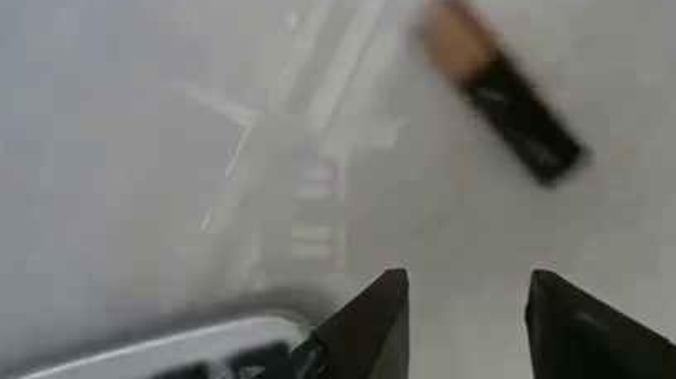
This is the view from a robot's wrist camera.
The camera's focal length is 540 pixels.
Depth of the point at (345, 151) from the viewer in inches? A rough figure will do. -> That's 5 inches.
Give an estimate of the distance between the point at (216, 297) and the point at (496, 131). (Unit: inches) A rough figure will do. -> Estimated: 3 inches.
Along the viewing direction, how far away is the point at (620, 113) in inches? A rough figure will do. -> 5 inches, roughly.
